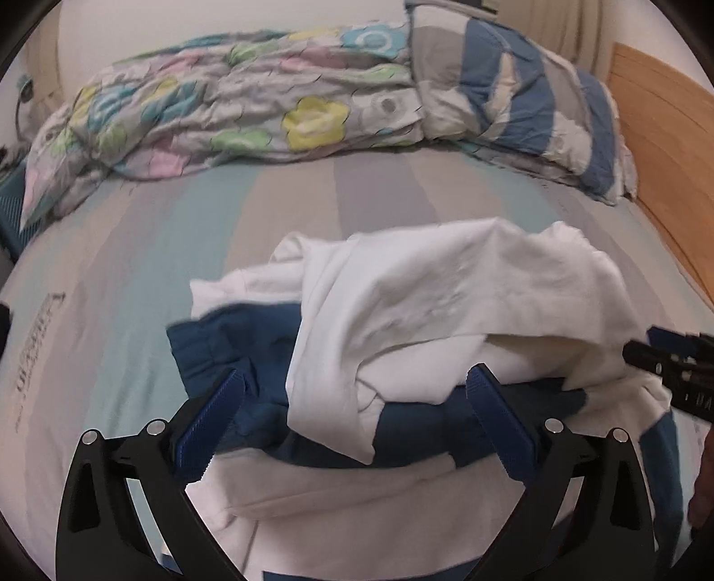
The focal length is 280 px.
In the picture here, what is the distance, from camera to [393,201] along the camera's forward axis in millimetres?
409

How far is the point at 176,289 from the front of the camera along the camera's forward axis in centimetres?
27.9

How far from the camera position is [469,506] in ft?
0.43

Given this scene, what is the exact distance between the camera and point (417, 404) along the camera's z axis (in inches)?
5.85

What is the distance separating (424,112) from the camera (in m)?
0.47

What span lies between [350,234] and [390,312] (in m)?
0.22

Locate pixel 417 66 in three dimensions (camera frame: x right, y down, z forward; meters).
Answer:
(0.130, -0.477, 0.439)

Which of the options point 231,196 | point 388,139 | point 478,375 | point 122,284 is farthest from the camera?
point 388,139

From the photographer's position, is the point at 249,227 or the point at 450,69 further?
the point at 450,69

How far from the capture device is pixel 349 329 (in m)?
0.14

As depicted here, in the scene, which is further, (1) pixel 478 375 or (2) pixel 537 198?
(2) pixel 537 198

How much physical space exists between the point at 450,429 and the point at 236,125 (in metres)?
0.59

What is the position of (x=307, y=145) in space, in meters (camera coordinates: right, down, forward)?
(-0.092, -0.273, 0.469)

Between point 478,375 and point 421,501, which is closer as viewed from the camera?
point 478,375

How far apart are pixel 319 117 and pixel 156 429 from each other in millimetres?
539

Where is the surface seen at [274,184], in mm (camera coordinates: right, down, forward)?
(-142, -182, 440)

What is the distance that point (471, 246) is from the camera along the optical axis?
0.446ft

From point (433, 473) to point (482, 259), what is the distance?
0.446 feet

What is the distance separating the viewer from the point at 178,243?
0.34 metres

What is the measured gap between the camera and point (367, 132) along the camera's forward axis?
18.95 inches

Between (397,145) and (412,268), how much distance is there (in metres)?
0.49

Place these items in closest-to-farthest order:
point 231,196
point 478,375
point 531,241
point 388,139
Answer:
point 478,375 < point 531,241 < point 231,196 < point 388,139

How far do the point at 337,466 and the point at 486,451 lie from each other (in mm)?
99
